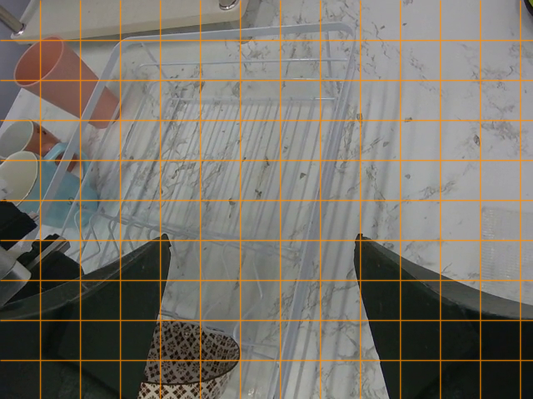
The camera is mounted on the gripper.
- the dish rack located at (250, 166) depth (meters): 0.42
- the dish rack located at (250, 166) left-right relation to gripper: left
